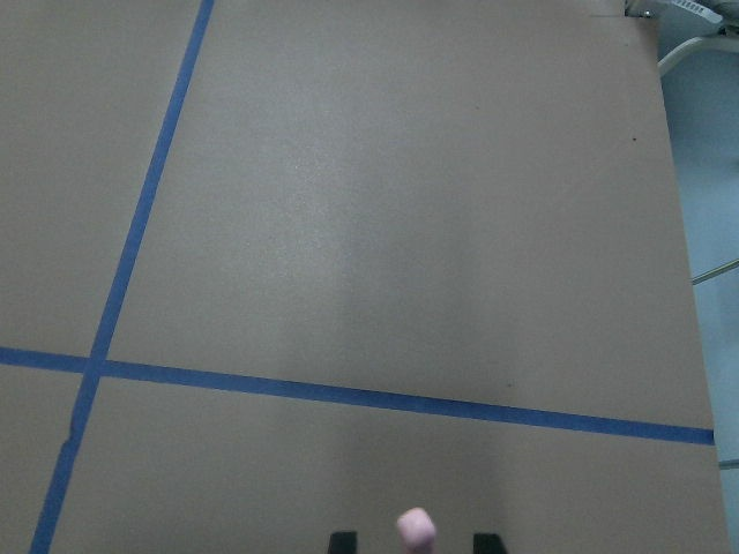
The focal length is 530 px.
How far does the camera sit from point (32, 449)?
0.996 ft

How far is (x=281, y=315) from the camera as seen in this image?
1.151 feet

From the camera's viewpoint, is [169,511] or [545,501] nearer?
[169,511]

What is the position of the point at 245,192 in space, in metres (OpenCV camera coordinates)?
(-0.090, -0.060, 0.383)

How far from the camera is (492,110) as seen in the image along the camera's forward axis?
1.437 feet

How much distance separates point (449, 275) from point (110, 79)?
0.978 ft

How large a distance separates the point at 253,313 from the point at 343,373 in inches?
2.79

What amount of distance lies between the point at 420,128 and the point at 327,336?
0.609 feet

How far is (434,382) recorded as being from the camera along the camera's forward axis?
0.345 m

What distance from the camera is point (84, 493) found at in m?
0.298

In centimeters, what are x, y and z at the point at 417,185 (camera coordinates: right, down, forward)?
(3.5, -6.8, 40.2)

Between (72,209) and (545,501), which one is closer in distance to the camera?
(545,501)

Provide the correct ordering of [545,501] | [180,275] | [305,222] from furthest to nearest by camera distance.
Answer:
[305,222], [180,275], [545,501]

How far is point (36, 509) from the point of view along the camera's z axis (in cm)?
29.2

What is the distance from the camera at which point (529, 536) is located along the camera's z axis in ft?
1.036

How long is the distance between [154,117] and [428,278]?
0.237 meters

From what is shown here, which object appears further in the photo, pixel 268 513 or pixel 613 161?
pixel 613 161

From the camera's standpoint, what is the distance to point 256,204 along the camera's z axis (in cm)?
38.1

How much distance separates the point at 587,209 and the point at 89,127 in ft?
1.236

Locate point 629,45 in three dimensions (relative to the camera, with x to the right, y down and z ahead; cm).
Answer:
(23.6, -21.0, 48.6)

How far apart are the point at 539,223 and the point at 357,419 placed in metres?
0.199

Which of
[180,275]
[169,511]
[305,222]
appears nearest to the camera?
[169,511]

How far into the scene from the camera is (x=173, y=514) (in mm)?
299
